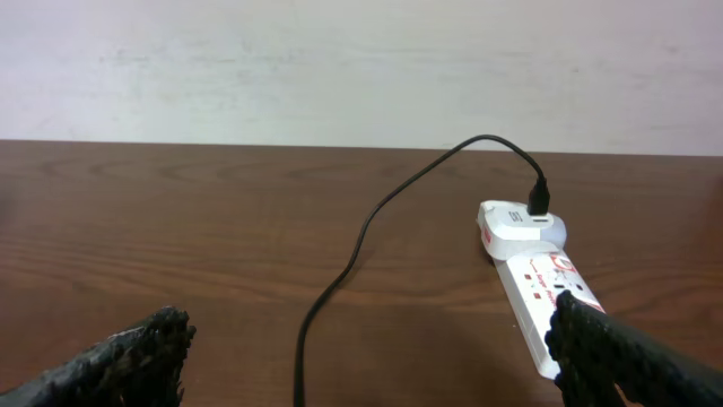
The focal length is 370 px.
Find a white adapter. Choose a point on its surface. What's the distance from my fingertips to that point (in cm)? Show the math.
Where the fingertips would meet: pixel (357, 336), depth ≈ 9.5 cm
White adapter: pixel (523, 237), depth ≈ 32.5 cm
Forward = object depth − fingertip depth = 32.5 − 9.5 = 23.0 cm
Right of the fingertips ≈ 14.7 cm
Down from the fingertips ≈ -0.3 cm
Distance = √(forward² + right² + down²) = √(23.0² + 14.7² + (-0.3)²) = 27.3 cm
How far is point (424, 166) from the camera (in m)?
0.558
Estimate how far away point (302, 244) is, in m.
0.395
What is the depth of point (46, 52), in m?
0.570
